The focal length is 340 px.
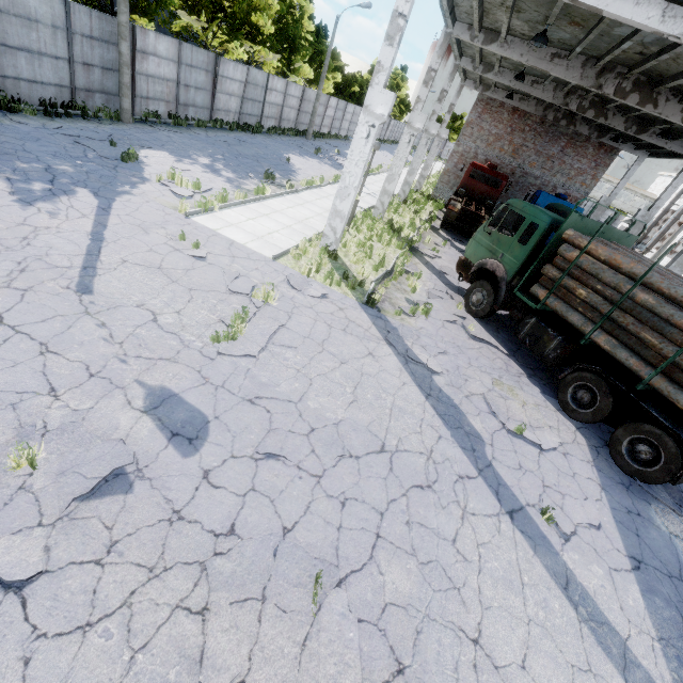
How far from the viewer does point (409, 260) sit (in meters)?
13.6

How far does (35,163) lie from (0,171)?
1.21 m

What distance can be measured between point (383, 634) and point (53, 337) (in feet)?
20.4

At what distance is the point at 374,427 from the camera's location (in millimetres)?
6164

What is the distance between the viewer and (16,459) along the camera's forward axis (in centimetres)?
375

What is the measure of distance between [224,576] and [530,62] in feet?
60.4

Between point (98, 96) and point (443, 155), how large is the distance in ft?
262

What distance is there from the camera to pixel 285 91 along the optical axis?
28125mm

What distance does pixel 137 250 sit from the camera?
8086 mm

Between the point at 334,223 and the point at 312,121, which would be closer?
the point at 334,223

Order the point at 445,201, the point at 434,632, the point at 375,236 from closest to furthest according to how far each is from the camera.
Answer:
the point at 434,632
the point at 375,236
the point at 445,201

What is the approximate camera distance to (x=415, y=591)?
13.9ft

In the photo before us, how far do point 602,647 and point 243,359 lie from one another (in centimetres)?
669

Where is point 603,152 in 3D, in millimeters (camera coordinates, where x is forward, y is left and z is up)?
(23938, -18365, 13278)

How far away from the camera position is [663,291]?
695cm

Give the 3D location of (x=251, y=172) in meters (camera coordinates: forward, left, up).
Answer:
(16.44, 4.34, 8.14)

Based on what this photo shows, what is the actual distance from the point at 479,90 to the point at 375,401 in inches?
1071

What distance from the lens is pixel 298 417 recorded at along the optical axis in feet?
18.9

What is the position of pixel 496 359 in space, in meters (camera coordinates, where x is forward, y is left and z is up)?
(9.84, -4.48, -0.51)

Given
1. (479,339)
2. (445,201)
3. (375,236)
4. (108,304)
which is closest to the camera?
(108,304)

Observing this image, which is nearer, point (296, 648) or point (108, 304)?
point (296, 648)

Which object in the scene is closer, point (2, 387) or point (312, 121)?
point (2, 387)

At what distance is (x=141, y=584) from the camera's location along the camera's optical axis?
3434 millimetres
